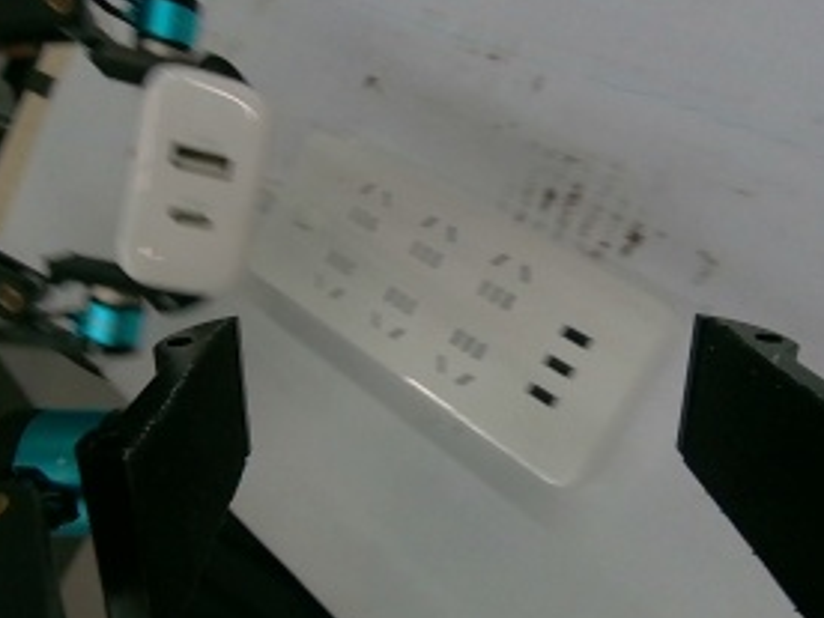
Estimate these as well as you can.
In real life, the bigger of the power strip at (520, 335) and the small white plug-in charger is the power strip.
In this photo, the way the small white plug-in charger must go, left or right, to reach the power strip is right.
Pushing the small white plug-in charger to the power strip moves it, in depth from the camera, farther
